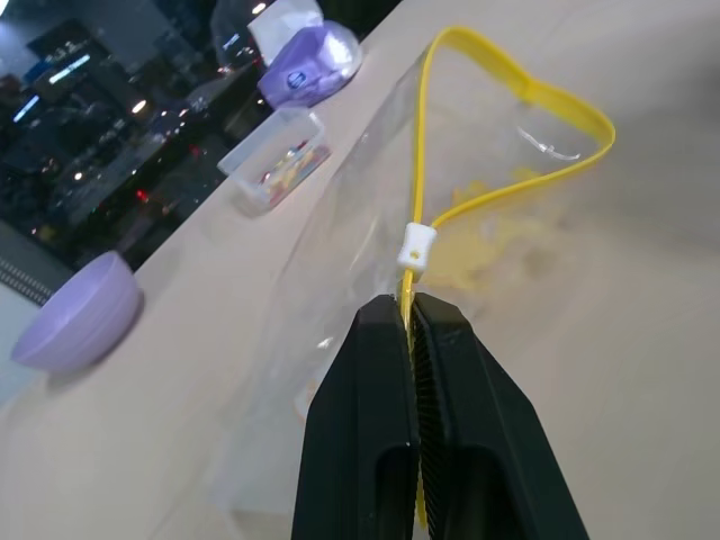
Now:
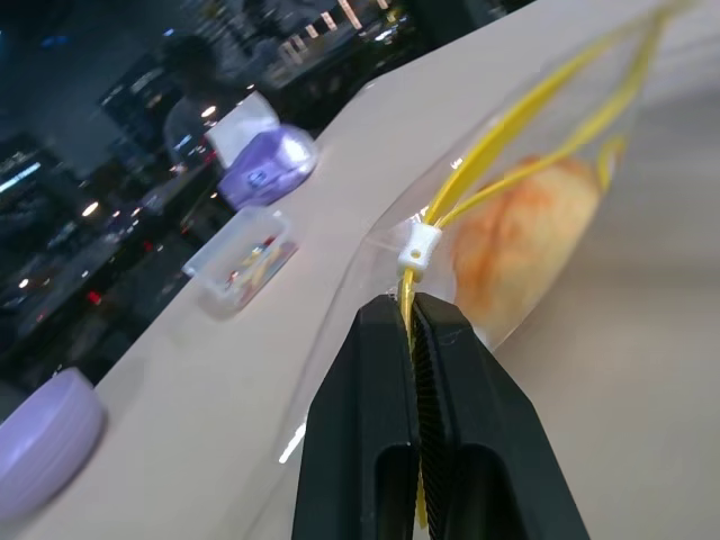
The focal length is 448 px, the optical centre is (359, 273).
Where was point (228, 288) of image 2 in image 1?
[259, 188]
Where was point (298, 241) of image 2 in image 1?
[332, 146]
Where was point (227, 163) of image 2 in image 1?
[268, 61]
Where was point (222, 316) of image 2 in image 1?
[252, 215]
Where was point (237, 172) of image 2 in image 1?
[277, 71]
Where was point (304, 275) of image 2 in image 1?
[333, 180]
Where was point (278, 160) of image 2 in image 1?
[320, 60]
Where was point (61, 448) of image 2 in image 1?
[102, 321]
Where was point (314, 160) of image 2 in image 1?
[357, 63]
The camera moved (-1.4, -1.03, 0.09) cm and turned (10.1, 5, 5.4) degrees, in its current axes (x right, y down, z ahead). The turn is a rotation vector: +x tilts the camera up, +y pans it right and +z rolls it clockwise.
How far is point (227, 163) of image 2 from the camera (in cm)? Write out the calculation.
Same point in image 1: (268, 61)
Lens distortion: small
With the camera's turn undone = (268, 61) rotated by (-10.1, -5, -5.4) degrees = (218, 158)
Shift in x = 218 - 227 = -9 px, too small to triangulate
Depth by eye ≈ 66.2 cm
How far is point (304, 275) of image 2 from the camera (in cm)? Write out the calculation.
Same point in image 1: (333, 180)
Lens distortion: small
With the camera's turn undone = (333, 180) rotated by (-10.1, -5, -5.4) degrees = (289, 264)
Shift in x = 289 - 304 = -15 px
Pixels from centre = 289 - 359 = -70 px
Depth = (focal length × move right - pixels from centre × move ahead) / shift = (448 × (-1.4) - (-70) × 0.09) / (-15) = (-627.2 - (-6.3)) / (-15) = -620.9 / (-15) = 41.4 cm
